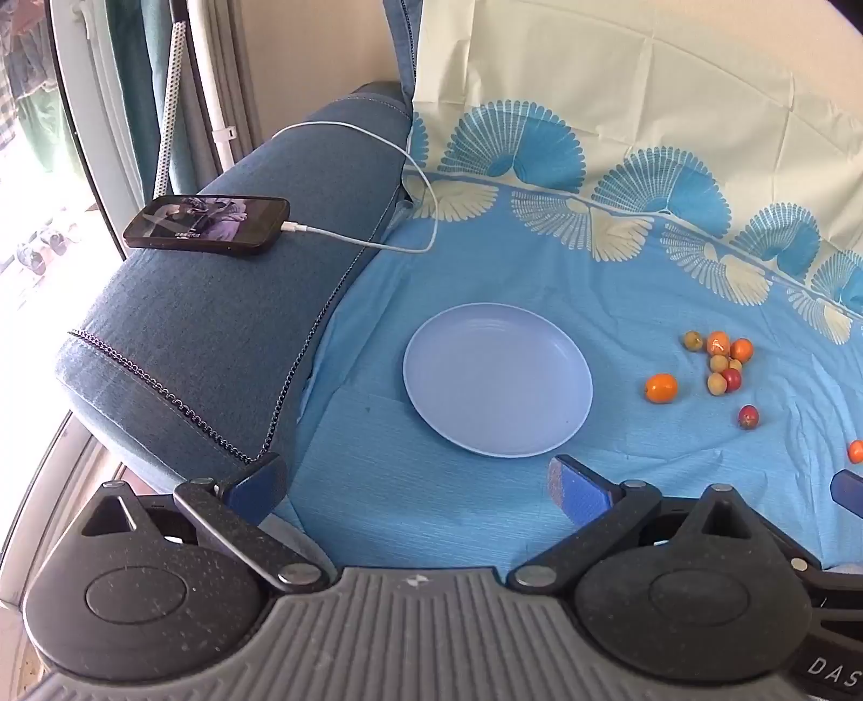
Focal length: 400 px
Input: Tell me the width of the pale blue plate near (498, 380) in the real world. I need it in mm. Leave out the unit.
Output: 192
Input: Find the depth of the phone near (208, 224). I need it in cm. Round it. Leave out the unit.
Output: 30
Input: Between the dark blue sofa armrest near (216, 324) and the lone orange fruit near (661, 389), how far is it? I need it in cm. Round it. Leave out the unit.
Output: 43
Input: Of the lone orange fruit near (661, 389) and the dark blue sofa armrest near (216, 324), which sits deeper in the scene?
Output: lone orange fruit
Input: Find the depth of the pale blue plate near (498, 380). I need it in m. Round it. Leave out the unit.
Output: 0.40
